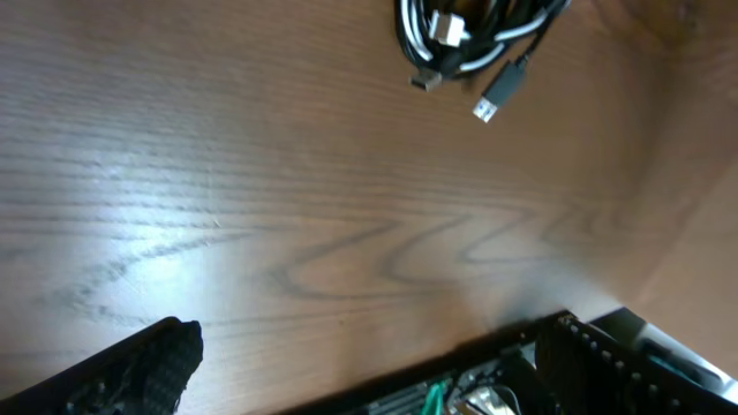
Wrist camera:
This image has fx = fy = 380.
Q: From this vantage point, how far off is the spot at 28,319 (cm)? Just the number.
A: 19
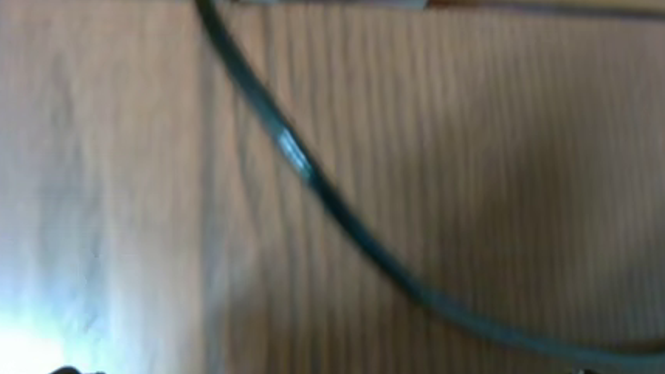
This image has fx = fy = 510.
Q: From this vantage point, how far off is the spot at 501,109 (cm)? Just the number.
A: 18
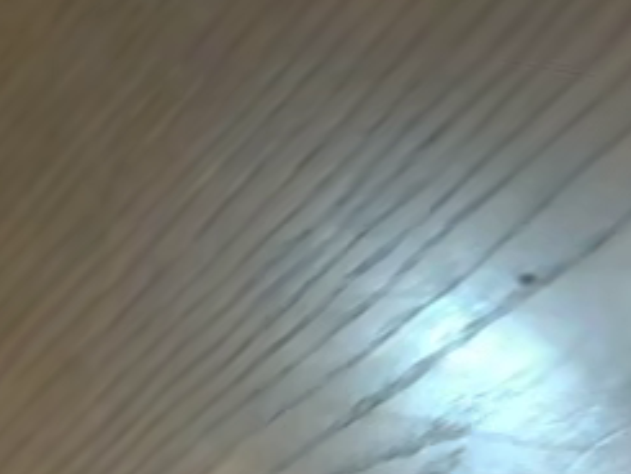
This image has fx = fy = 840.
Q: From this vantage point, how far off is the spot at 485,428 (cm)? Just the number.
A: 20
